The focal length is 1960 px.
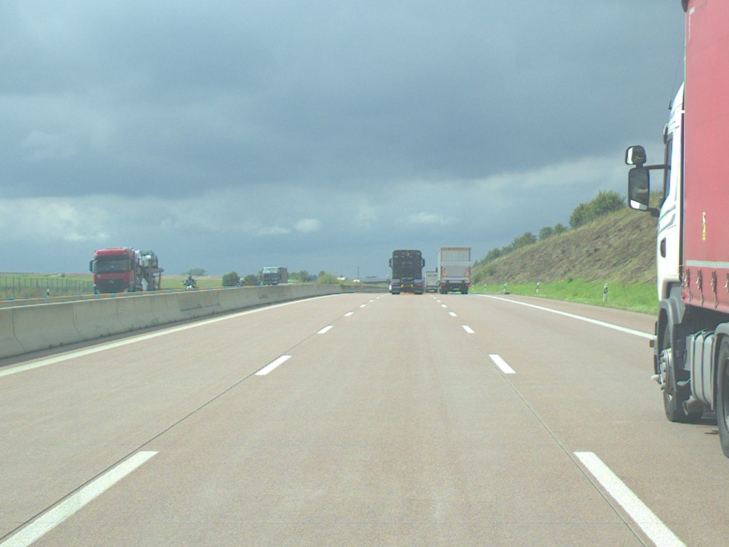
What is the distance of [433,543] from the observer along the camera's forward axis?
424 inches

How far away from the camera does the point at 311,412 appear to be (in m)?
20.1

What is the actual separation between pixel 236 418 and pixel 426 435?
2522mm

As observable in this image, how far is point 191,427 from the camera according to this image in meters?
18.3

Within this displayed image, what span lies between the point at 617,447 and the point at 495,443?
1.05 m

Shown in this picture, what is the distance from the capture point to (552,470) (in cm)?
1456

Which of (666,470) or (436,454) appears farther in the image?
(436,454)

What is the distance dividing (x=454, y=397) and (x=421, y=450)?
630cm

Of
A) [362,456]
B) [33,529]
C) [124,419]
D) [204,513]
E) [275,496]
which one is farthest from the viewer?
[124,419]

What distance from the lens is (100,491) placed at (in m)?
13.1

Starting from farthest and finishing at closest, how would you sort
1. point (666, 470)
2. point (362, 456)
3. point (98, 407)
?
point (98, 407) > point (362, 456) > point (666, 470)

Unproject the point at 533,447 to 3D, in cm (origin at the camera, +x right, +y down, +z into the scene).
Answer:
(141, 145, 1638)

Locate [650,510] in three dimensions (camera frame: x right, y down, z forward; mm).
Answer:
(1800, 1477, 12277)

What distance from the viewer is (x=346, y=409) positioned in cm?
2031

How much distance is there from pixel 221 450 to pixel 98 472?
6.32ft

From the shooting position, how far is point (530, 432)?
17819 mm

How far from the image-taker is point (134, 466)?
14.7 m

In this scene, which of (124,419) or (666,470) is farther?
(124,419)

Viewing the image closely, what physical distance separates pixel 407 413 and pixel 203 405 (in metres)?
2.36

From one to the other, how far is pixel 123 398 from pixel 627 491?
10.1 metres

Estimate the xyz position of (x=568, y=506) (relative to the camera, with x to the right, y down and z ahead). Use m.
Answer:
(1.29, 1.47, 12.38)

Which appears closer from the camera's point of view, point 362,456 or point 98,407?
point 362,456

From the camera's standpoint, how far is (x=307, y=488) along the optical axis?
13386 mm
